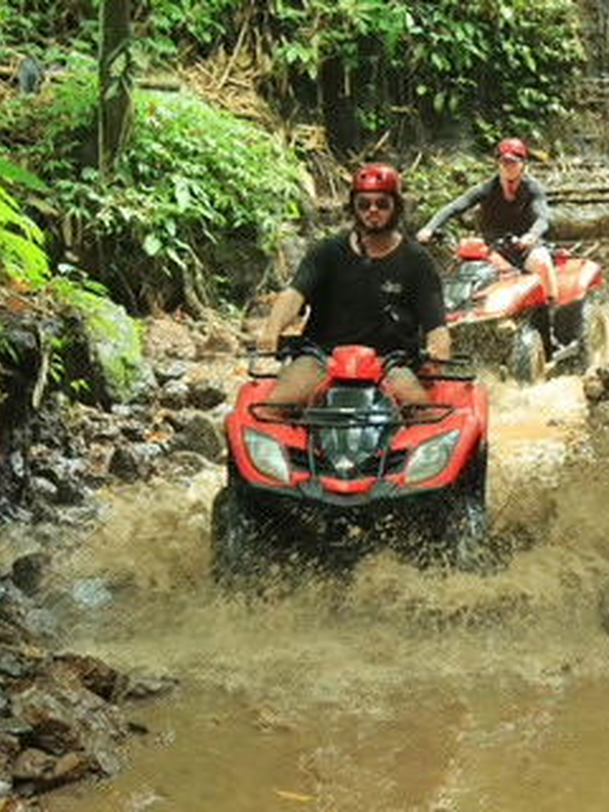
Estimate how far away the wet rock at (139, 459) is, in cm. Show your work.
Edges: (109, 462), (158, 461)
Real size ≈ 33.0 cm
Apparent size = √((158 − 109)² + (462 − 461)²) = 49 px
Focal length ≈ 1060 px
Depth = focal length × real size ÷ apparent size = 1060 × 33.0 ÷ 49 = 713.9 cm
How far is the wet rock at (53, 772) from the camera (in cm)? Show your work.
Edges: (13, 767), (83, 771)
Real size ≈ 22.2 cm
Apparent size = √((83 − 13)² + (771 − 767)²) = 70 px
Depth = focal length × real size ÷ apparent size = 1060 × 22.2 ÷ 70 = 336.2 cm
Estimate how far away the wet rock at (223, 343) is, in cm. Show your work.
Edges: (201, 344), (241, 342)
Real size ≈ 39.7 cm
Apparent size = √((241 − 201)² + (344 − 342)²) = 40 px
Depth = focal length × real size ÷ apparent size = 1060 × 39.7 ÷ 40 = 1052.0 cm
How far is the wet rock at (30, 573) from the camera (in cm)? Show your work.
Edges: (41, 552), (24, 594)
Real size ≈ 22.8 cm
Apparent size = √((41 − 24)² + (594 − 552)²) = 45 px
Depth = focal length × real size ÷ apparent size = 1060 × 22.8 ÷ 45 = 537.1 cm
